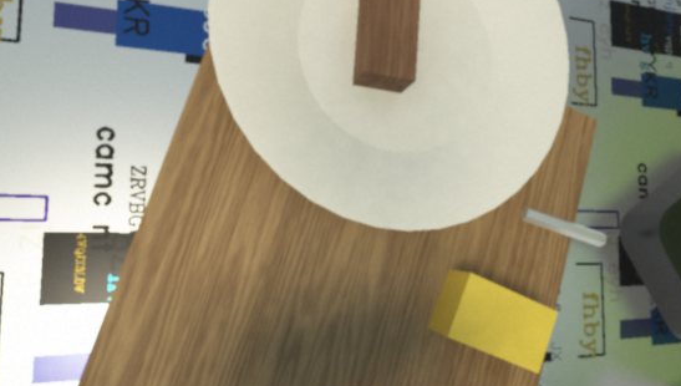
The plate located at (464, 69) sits 27.8 cm from the camera.
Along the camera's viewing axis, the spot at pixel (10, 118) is 22.9 cm out.
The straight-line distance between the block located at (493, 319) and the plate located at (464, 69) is 15.0 cm.
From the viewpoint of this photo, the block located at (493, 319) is 24.3 cm away.
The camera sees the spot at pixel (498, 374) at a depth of 26.9 cm.
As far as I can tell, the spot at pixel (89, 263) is 22.9 cm from the camera.
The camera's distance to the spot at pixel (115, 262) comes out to 23.2 cm.
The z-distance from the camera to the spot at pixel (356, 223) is 25.9 cm.
